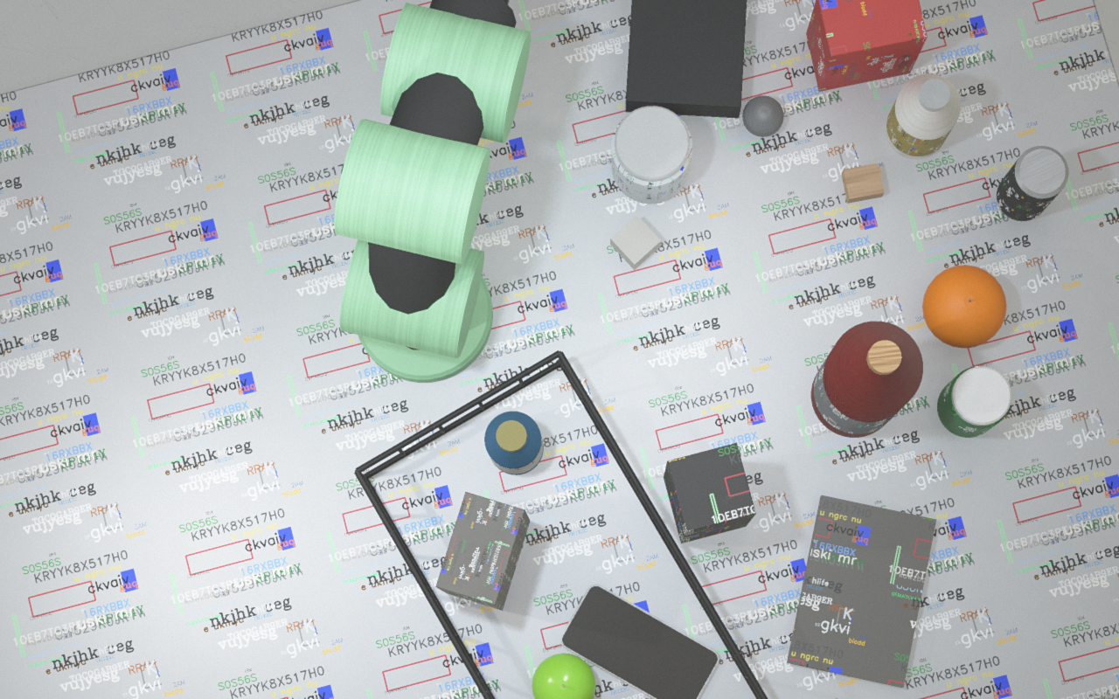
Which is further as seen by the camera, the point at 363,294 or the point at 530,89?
the point at 530,89

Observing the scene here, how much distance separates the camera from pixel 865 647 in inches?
103.25

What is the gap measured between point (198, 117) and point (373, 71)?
0.19 metres

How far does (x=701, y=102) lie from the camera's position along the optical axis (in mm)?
2664

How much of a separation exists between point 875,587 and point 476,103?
0.66 m

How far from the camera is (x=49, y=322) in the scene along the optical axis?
269.9cm

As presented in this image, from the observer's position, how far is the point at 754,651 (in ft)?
8.66

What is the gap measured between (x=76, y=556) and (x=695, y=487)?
660 millimetres

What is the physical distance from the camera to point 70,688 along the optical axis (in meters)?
2.65

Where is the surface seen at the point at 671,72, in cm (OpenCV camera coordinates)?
(11.5, -28.4, 266.9)

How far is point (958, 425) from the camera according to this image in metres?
2.60

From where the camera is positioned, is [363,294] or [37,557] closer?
[363,294]

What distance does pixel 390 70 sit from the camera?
7.774 feet

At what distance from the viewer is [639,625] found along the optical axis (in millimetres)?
2637

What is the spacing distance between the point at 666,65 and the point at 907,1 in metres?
0.26

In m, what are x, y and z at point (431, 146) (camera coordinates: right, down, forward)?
(-0.114, -0.180, 2.308)
